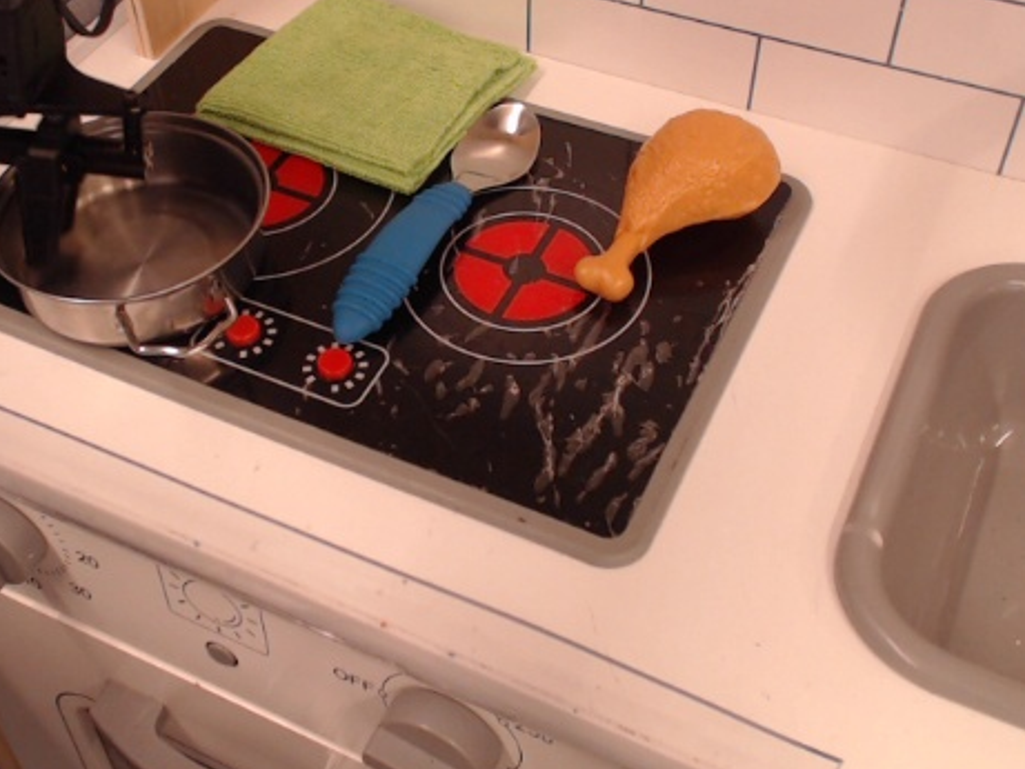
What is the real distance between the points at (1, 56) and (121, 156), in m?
0.051
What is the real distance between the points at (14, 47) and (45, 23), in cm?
2.7
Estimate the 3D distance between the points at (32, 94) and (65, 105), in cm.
1.4
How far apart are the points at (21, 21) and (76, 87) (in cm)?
3.2
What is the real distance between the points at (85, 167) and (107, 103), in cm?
2.7
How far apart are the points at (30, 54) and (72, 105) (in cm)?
2.2
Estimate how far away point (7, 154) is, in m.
0.470
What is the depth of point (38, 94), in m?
0.458
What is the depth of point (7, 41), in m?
0.439
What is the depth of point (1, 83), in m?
0.448
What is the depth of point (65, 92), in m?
0.461
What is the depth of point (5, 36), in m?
0.438
